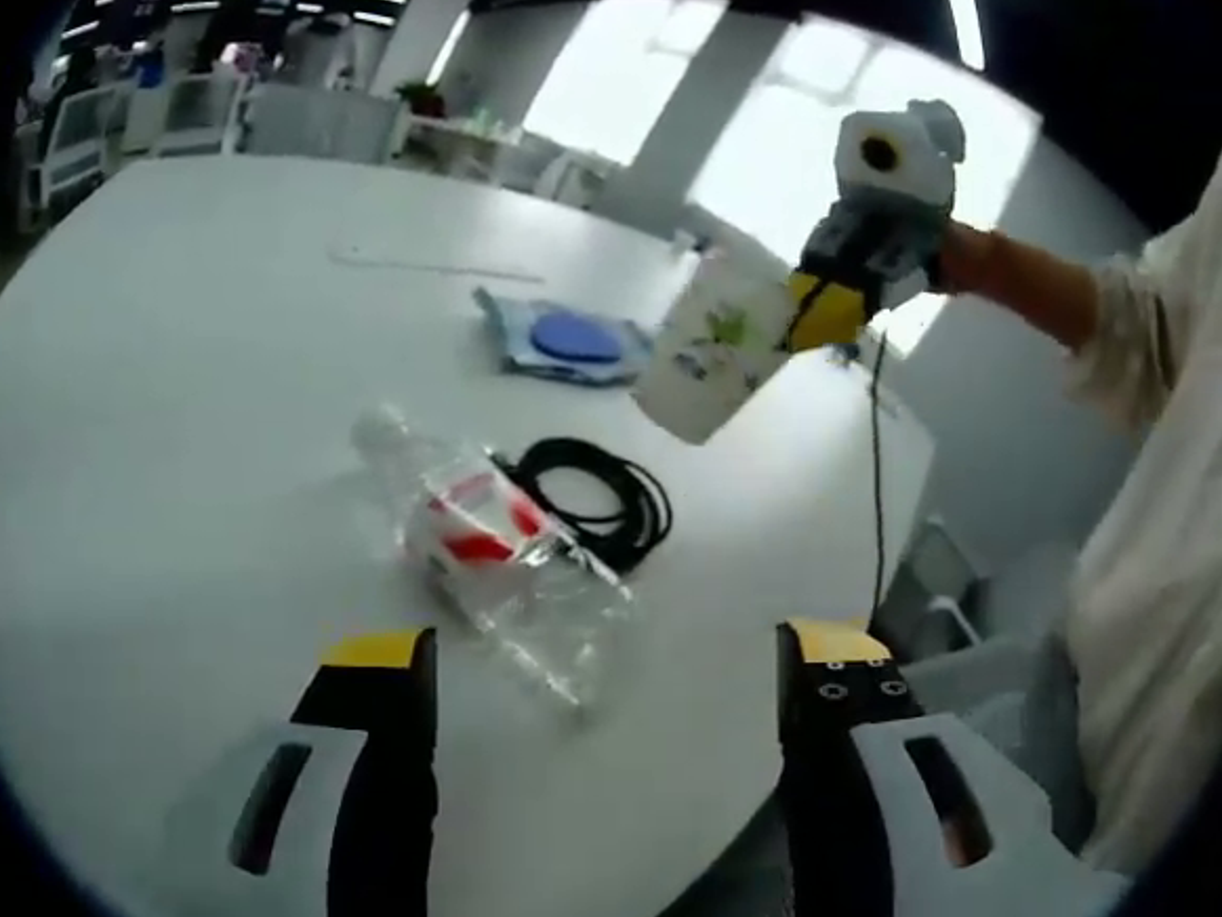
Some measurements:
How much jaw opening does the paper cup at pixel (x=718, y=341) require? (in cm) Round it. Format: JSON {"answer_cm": 6}
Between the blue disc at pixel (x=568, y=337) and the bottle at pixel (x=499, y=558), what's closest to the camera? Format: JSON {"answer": "bottle"}
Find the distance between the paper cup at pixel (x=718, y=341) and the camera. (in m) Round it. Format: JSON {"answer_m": 0.19}
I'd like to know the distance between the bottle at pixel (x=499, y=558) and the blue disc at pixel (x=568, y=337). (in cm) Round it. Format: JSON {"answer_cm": 31}
